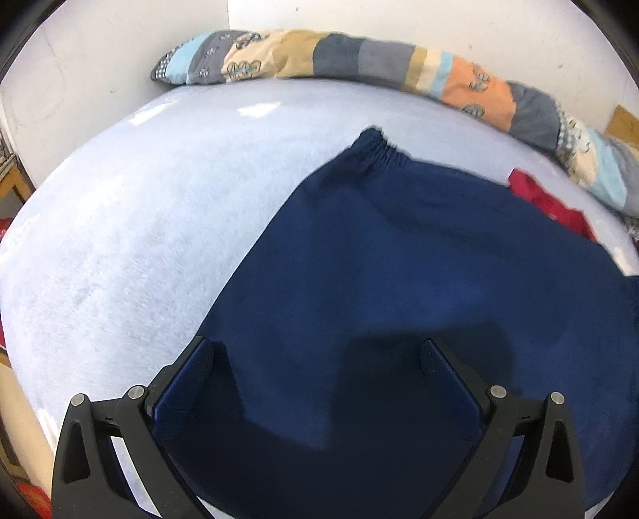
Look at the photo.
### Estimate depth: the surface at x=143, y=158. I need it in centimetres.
27.8 centimetres from the camera.

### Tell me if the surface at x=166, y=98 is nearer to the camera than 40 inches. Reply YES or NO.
YES

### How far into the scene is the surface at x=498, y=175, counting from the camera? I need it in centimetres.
Looks like 25.3 centimetres.

